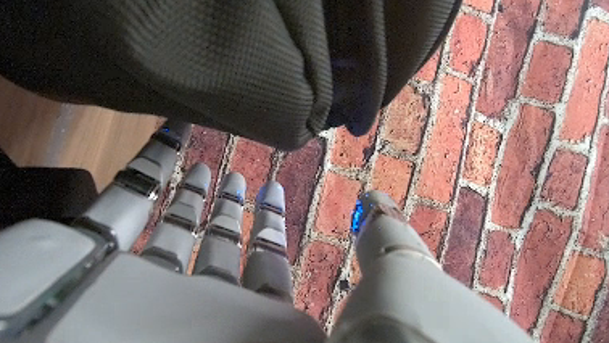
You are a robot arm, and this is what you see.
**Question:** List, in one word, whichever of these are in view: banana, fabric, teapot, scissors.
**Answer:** Fabric

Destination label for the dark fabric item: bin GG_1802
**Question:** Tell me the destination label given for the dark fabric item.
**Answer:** The dark fabric item should go to bin GG_1802.

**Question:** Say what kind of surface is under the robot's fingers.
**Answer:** A brick-patterned surface

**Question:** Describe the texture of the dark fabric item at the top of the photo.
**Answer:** Fine ribbed weave

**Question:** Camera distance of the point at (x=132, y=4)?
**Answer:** Approximately 5.7 centimeters.

